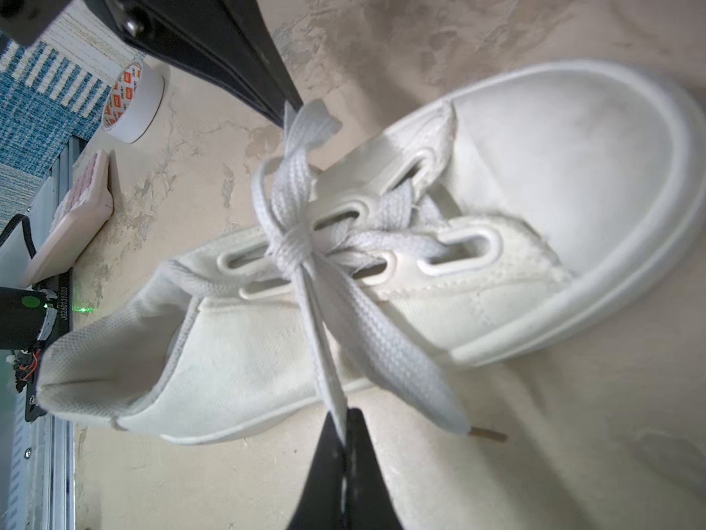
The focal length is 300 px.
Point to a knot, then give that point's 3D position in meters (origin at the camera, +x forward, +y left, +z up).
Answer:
[291, 243], at (0.093, 0.019, 0.006)

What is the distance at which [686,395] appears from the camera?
3.79 inches

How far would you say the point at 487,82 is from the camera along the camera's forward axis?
0.10 m

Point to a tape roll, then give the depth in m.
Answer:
[133, 100], 0.323 m

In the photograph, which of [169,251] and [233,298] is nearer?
[233,298]

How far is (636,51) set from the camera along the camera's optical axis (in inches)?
4.83

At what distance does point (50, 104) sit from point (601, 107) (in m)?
0.68

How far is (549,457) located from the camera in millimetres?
109

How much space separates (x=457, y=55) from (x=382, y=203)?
0.11 metres

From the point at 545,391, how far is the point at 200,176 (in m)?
0.28

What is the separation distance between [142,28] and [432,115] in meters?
0.12

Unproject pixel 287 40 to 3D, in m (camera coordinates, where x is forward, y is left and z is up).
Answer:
(0.243, 0.054, 0.174)

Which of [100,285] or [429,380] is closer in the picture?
[429,380]

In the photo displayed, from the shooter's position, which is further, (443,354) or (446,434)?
(446,434)

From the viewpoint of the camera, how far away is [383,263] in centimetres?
9.8

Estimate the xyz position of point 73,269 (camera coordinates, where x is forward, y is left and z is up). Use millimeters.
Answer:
(358, 345, -5)

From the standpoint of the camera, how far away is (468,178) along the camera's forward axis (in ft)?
0.31

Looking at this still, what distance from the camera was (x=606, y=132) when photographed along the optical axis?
0.08 m

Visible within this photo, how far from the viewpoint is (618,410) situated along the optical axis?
10.3 centimetres

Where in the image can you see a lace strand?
[319, 349]
